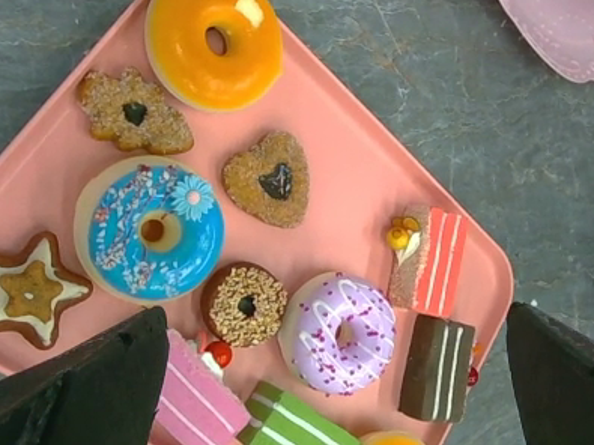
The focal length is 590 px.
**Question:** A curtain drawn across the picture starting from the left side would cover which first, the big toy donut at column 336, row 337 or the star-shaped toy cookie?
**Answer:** the star-shaped toy cookie

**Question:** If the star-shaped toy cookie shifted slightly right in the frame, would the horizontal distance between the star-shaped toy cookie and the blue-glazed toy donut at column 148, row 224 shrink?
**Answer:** yes

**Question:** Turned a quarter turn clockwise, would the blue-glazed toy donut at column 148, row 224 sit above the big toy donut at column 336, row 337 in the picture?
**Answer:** yes

